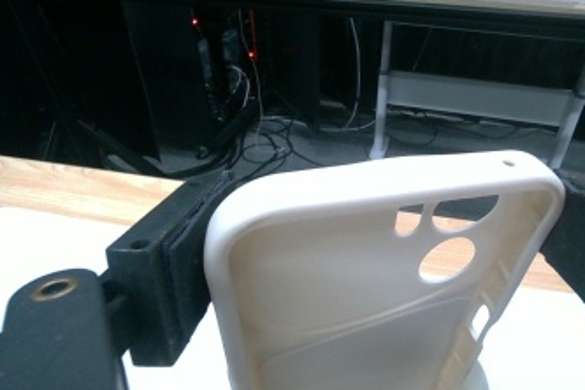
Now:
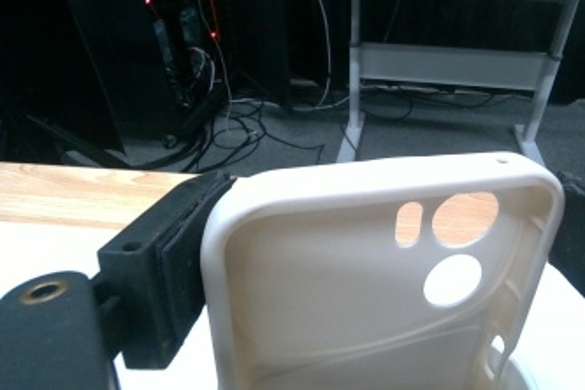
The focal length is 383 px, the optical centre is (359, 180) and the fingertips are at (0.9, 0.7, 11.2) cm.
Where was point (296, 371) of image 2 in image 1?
[298, 348]
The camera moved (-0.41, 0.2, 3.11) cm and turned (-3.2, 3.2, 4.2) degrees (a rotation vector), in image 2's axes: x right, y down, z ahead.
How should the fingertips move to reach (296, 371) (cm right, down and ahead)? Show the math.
In image 1: (298, 348)
Lens distortion: small
Without the rotation = (298, 348) rotated by (3.2, -3.2, -4.2) degrees = (289, 329)
Disparity in y = 329 - 371 = -42 px
Pixels from centre = 329 - 180 = 149 px
Depth = (focal length * move down - pixels from centre * move ahead) / disparity = (383 * 0.2 - 149 * 3.11) / (-42) = (76.6 - 463.39) / (-42) = -386.79 / (-42) = 9.2 cm
Right of the camera = (x - centre x) * depth / focal length = (296 - 359) * 9.2 / 383 = -1.5 cm
Down from the camera = (y - centre y) * depth / focal length = (371 - 180) * 9.2 / 383 = 4.6 cm
From the fingertips = (right, down, depth) - fingertips = (-1.5, 4.6, 9.2) - (0.9, 0.7, 11.2) = (-2.4, 3.9, -2.0) cm
Is that point where the fingertips would close? no
